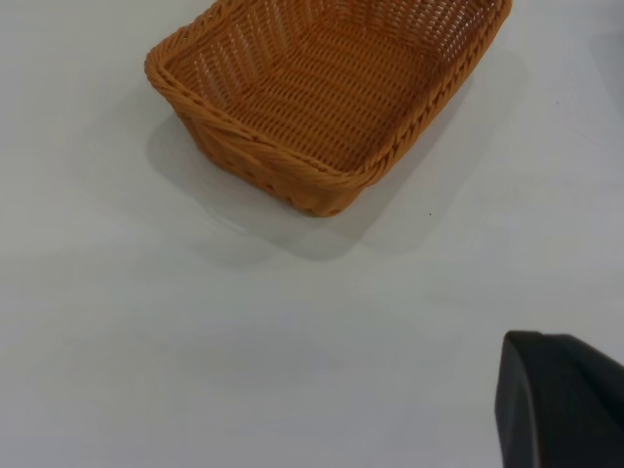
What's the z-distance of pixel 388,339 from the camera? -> 43.0 cm
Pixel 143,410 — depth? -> 38.5 cm
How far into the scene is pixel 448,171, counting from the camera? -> 52.8 cm
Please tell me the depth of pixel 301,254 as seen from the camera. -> 46.2 cm
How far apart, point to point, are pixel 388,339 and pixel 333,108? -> 21.4 cm
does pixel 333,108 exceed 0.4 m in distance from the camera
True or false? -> true
